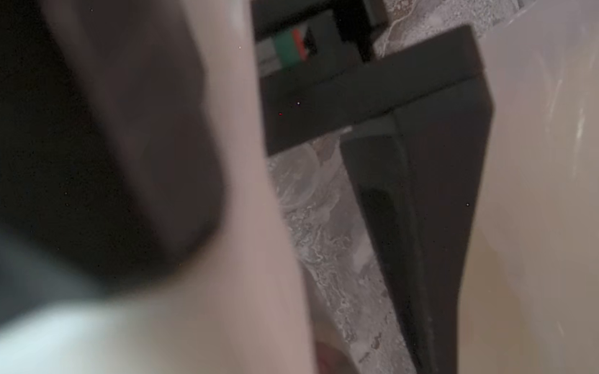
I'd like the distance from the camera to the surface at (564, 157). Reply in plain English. The depth is 17.1 centimetres.
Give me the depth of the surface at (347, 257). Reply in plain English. It's roughly 36.9 centimetres from the lens.
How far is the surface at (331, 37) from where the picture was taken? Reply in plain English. About 9.7 centimetres from the camera.
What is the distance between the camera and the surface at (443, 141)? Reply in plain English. Somewhere near 9.5 centimetres.
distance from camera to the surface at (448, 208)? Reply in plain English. Depth: 10.0 centimetres.
